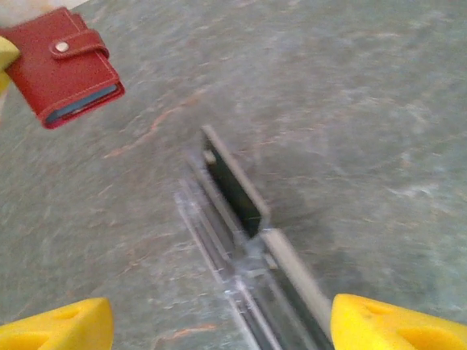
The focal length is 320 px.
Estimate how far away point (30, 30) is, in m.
0.275
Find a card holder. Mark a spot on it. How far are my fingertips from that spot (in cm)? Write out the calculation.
Where the fingertips would meet: pixel (219, 309), depth ≈ 9.3 cm
Card holder: pixel (66, 64), depth ≈ 26.4 cm
Ahead = object depth - fingertip depth = 26.4 - 9.3 = 17.1 cm
Right of the fingertips ≈ -12.9 cm
Down from the fingertips ≈ -14.1 cm
Straight-line distance = √(ahead² + right² + down²) = √(17.1² + (-12.9)² + (-14.1)²) = 25.6 cm
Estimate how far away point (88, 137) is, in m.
0.491
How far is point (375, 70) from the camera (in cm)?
29.0
